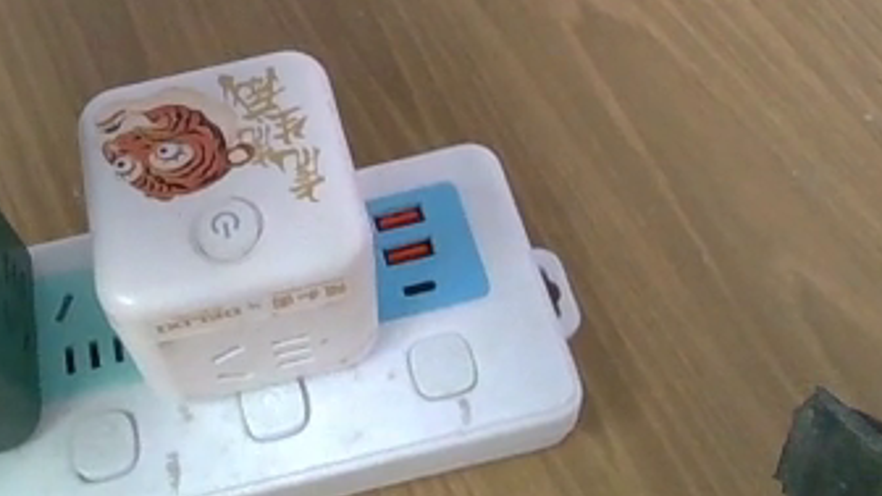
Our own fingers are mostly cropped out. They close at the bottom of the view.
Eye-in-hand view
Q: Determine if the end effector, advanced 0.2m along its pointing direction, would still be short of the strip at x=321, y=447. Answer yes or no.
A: No
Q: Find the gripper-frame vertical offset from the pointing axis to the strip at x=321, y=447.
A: 0.105m down
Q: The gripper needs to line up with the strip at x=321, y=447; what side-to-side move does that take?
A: 0.005m to the right
